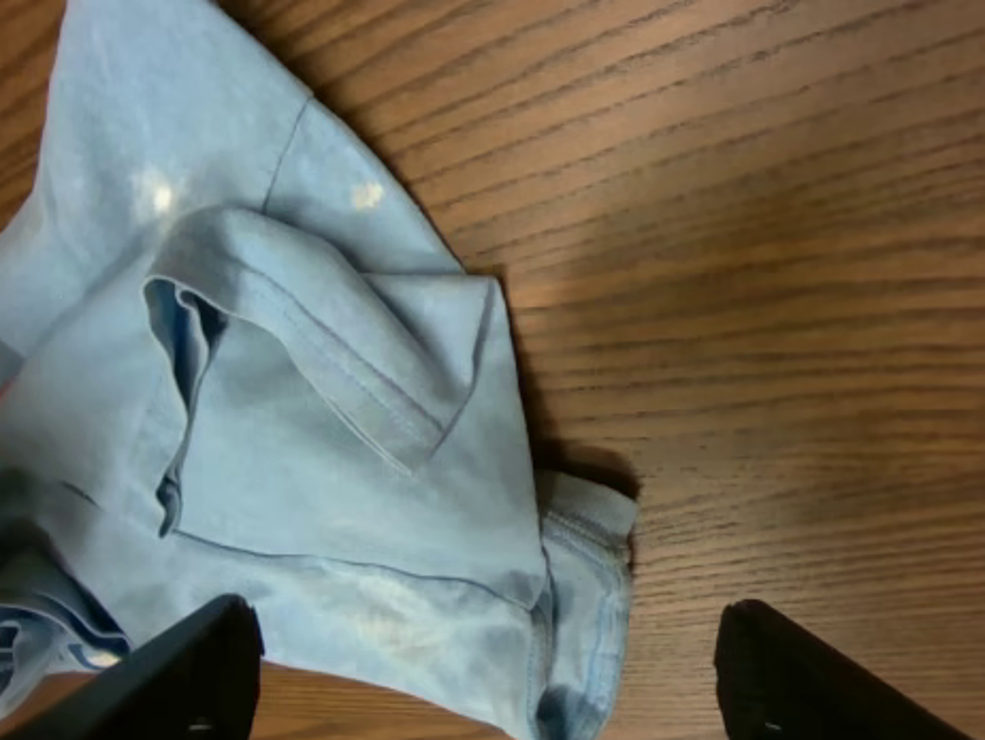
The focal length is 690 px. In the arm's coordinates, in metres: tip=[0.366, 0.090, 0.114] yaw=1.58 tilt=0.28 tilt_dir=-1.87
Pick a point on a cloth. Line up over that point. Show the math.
Cloth: at (210, 395)
Where the gripper would land: (595, 364)
Error right in the picture: about -0.108 m
Error up in the picture: about -0.008 m
Picture right, in the arm's axes = (cos(yaw), sin(yaw)) = (cos(1.58), sin(1.58)) = (-0.009, 1.000)
Picture up, in the arm's axes = (-sin(yaw), cos(yaw)) = (-1.000, -0.009)
Move = error right * picture right + error up * picture up = -0.108 * (-0.009, 1.000) + (-0.008) * (-1.000, -0.009) = (0.009, -0.108) m
New position = tip + move = (0.366, 0.090) + (0.009, -0.108) = (0.375, -0.018) m
Distance to move = sqrt(0.009^2 + (-0.108)^2) = 0.108 m
Lined up before the move (within 0.02 m)? 0.108 >= 0.02, so no
